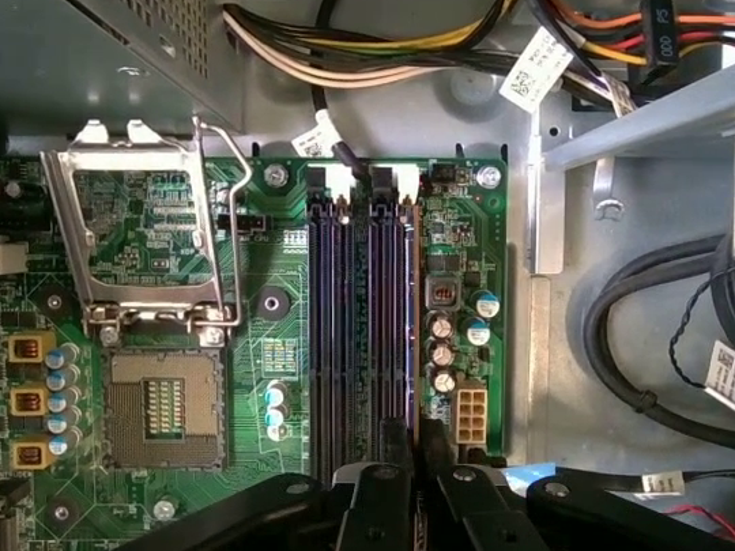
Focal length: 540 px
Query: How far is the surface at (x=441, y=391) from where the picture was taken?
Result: It's about 17.6 centimeters away.
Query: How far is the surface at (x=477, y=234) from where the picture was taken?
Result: It's about 18.3 centimeters away.
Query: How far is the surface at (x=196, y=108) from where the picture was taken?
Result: It's about 14.8 centimeters away.
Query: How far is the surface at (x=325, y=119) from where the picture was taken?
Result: It's about 17.9 centimeters away.
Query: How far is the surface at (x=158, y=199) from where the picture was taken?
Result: It's about 18.2 centimeters away.
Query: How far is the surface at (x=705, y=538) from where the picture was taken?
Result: It's about 8.4 centimeters away.
